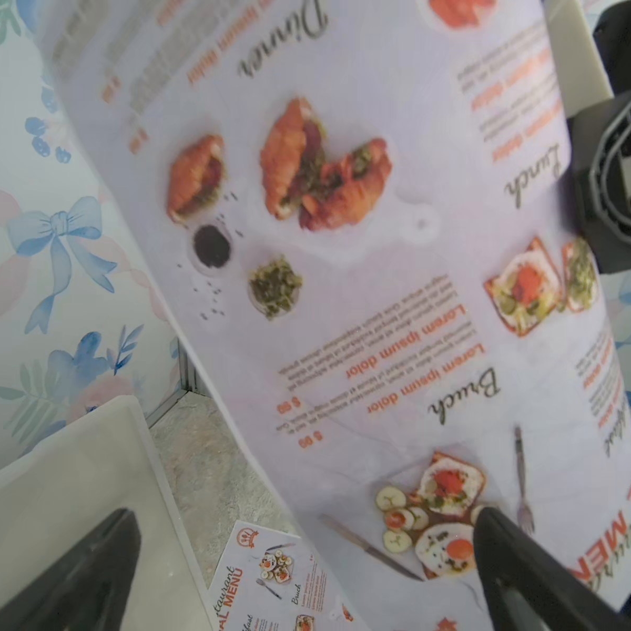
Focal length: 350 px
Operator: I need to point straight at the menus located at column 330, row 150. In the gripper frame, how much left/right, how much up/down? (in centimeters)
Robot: Right by 0.6 centimeters, then up by 8.4 centimeters.
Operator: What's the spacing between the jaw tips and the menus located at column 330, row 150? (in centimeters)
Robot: 9.1 centimeters.
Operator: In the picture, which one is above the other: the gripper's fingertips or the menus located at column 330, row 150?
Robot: The menus located at column 330, row 150.
